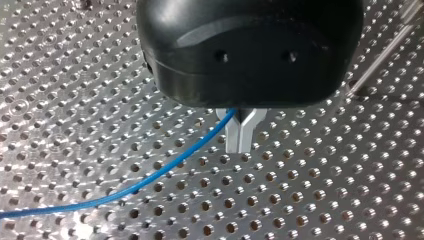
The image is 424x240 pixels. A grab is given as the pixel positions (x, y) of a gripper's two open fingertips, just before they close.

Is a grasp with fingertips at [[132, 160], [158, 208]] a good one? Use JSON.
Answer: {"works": true}

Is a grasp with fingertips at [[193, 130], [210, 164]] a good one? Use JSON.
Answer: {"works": false, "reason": "off_balance"}

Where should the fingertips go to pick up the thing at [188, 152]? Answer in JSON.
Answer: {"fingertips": [[138, 169], [147, 202]]}

